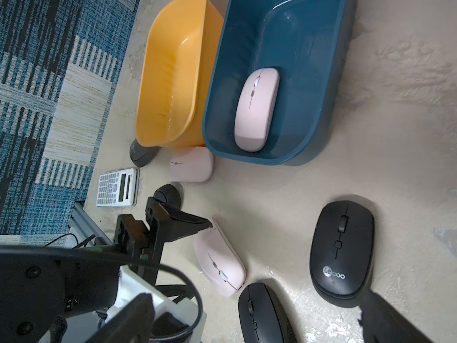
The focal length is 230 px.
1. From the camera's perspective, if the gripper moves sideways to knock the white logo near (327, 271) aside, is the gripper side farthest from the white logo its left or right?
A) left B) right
A)
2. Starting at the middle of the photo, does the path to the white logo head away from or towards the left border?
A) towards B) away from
B)
